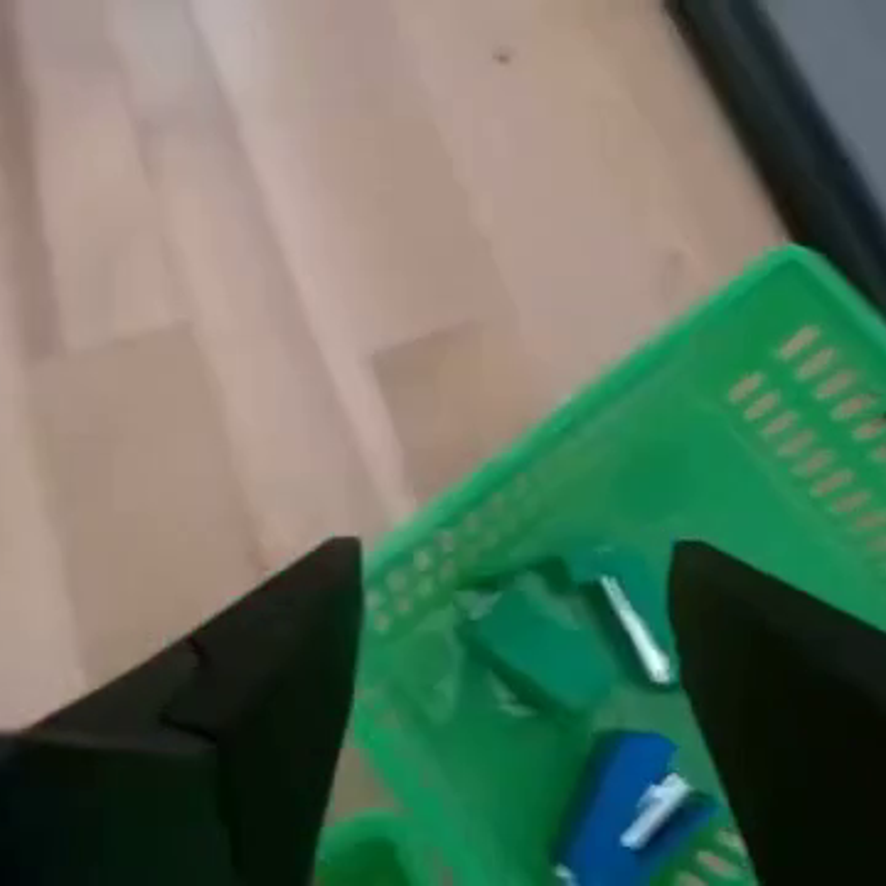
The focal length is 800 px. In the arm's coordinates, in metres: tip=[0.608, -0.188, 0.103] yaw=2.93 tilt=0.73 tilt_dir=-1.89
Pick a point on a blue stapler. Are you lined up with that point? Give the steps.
Blue stapler: pixel (621, 801)
Where the gripper would land if lowered vertically: (457, 658)
Gap right in the image ≈ 0.038 m
Gap up in the image ≈ -0.034 m
Image right, in the arm's axes = (cos(yaw), sin(yaw)) = (cos(2.93), sin(2.93)) = (-0.978, 0.210)
Image up, in the arm's axes = (-sin(yaw), cos(yaw)) = (-0.210, -0.978)
Move = gap right · image right + gap up · image up = 0.038 · (-0.978, 0.210) + (-0.034) · (-0.210, -0.978) = (-0.030, 0.041) m
Goal = tip + move = (0.608, -0.188) + (-0.030, 0.041) = (0.578, -0.147) m
Distance to move = √((-0.030)² + 0.041²) = 0.051 m
Lined up (within 0.02 m)? 0.051 ≥ 0.02, so no
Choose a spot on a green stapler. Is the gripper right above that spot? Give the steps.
Green stapler: pixel (542, 646)
Where the gripper would land if lowered vertically: (457, 658)
Gap right in the image ≈ 0.020 m
Gap up in the image ≈ 0.002 m
Image right, in the arm's axes = (cos(yaw), sin(yaw)) = (cos(2.93), sin(2.93)) = (-0.978, 0.210)
Image up, in the arm's axes = (-sin(yaw), cos(yaw)) = (-0.210, -0.978)
Move = gap right · image right + gap up · image up = 0.020 · (-0.978, 0.210) + 0.002 · (-0.210, -0.978) = (-0.020, 0.002) m
Goal = tip + move = (0.608, -0.188) + (-0.020, 0.002) = (0.588, -0.186) m
Distance to move = √((-0.020)² + 0.002²) = 0.02010 m
Lined up (within 0.02 m)? 0.02010 ≥ 0.02, so no
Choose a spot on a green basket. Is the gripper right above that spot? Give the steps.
Green basket: pixel (847, 370)
Where the gripper would land if lowered vertically: (457, 658)
Gap right in the image ≈ 0.093 m
Gap up in the image ≈ 0.066 m
Image right, in the arm's axes = (cos(yaw), sin(yaw)) = (cos(2.93), sin(2.93)) = (-0.978, 0.210)
Image up, in the arm's axes = (-sin(yaw), cos(yaw)) = (-0.210, -0.978)
Move = gap right · image right + gap up · image up = 0.093 · (-0.978, 0.210) + 0.066 · (-0.210, -0.978) = (-0.105, -0.045) m
Goal = tip + move = (0.608, -0.188) + (-0.105, -0.045) = (0.503, -0.233) m
Distance to move = √((-0.105)² + (-0.045)²) = 0.114 m
Lined up (within 0.02 m)? 0.114 ≥ 0.02, so no
